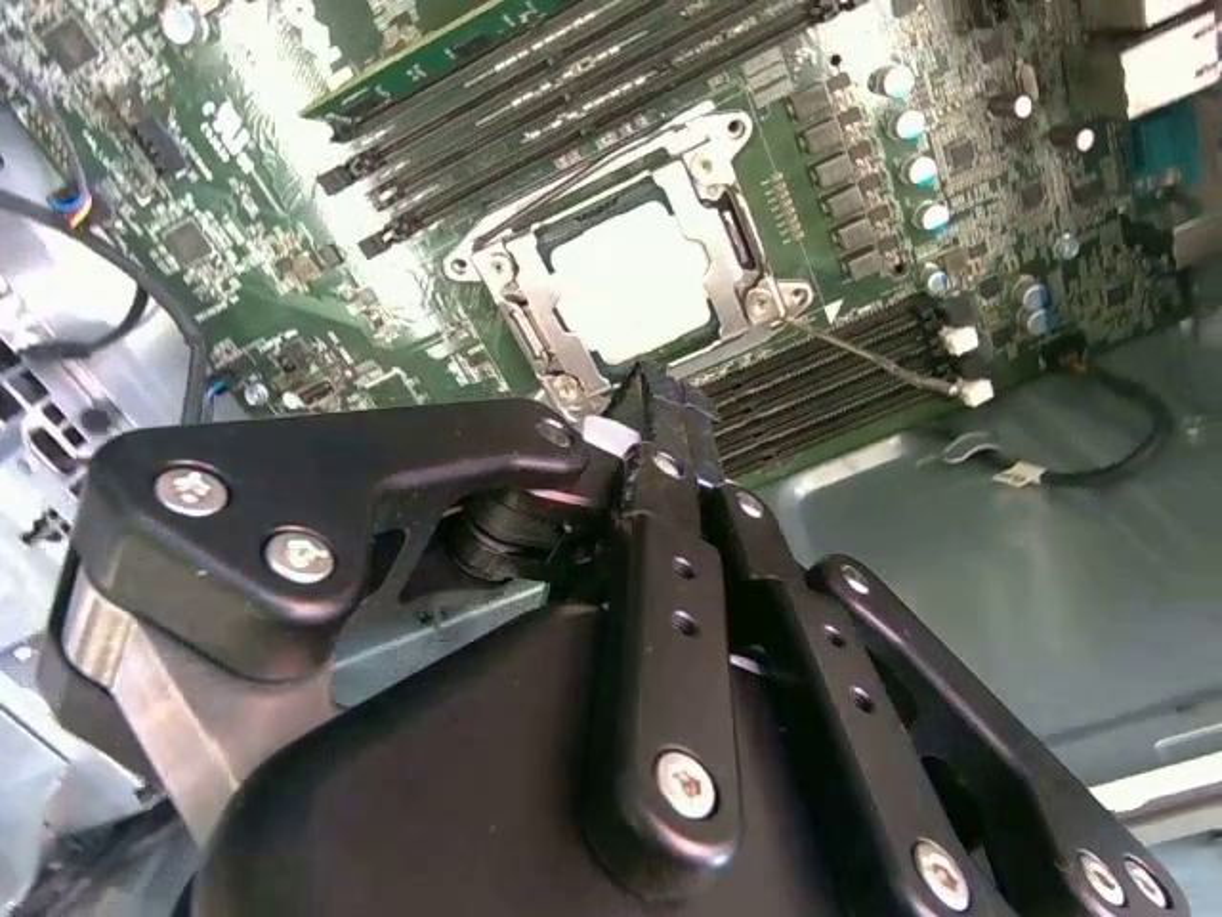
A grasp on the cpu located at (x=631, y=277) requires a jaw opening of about 4.8 cm.
